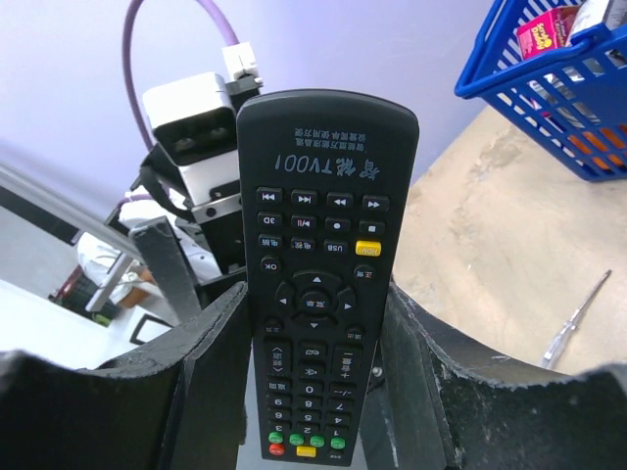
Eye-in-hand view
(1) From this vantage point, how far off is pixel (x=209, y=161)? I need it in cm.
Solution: 21.7 centimeters
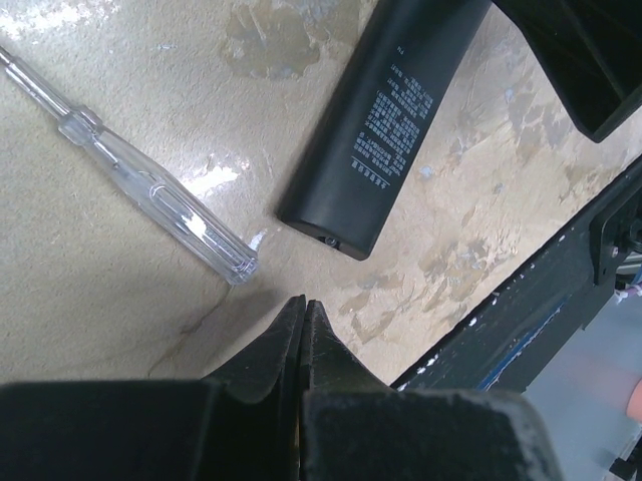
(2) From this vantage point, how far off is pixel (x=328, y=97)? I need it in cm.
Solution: 15.0 centimeters
